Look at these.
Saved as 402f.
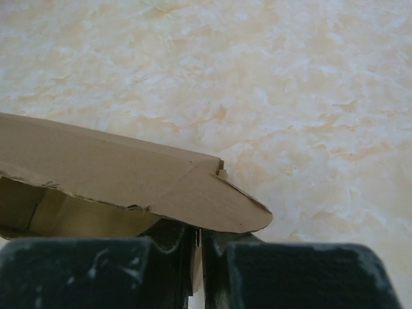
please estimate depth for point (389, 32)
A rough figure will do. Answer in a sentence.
The distance between the lens and point (389, 32) is 320 mm.
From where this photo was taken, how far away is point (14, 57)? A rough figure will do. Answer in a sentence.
In camera coordinates, point (14, 57) has a depth of 352 mm.
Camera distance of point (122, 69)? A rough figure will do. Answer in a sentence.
Measured from the camera, point (122, 69) is 326 mm away.
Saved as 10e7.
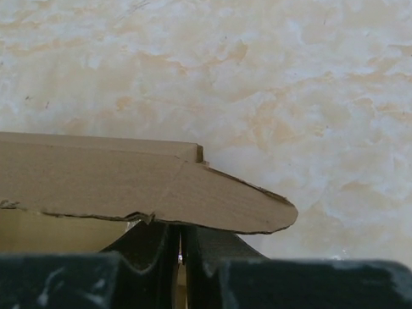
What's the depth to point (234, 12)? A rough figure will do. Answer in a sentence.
The photo places point (234, 12) at a depth of 306 mm.
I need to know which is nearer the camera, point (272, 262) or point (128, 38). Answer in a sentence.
In the comparison between point (272, 262) and point (128, 38), the closer to the camera is point (272, 262).
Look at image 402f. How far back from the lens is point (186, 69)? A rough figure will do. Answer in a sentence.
The distance between the lens and point (186, 69) is 317 mm.
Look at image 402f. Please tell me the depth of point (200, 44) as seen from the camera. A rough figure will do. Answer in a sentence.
From where the picture was taken, point (200, 44) is about 335 mm away.
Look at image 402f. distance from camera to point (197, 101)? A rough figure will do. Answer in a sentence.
Relative to the camera, point (197, 101) sits at a depth of 293 mm.
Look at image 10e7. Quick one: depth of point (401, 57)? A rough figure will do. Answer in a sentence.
Point (401, 57) sits 275 mm from the camera.
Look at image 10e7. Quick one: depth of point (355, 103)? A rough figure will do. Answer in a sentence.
The z-distance from the camera to point (355, 103) is 268 mm.
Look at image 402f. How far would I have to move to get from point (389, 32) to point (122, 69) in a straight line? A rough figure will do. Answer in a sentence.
Measured point to point, point (389, 32) and point (122, 69) are 346 mm apart.
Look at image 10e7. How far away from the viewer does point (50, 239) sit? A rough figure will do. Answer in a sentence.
Relative to the camera, point (50, 239) sits at a depth of 232 mm.
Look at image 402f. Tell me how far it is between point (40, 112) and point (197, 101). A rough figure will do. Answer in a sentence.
The 3D distance between point (40, 112) and point (197, 101) comes to 192 mm.
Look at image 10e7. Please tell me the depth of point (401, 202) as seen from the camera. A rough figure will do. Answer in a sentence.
Point (401, 202) appears at a camera distance of 243 mm.
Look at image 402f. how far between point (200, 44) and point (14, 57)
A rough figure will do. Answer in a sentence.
Taking depth into account, point (200, 44) and point (14, 57) are 264 mm apart.
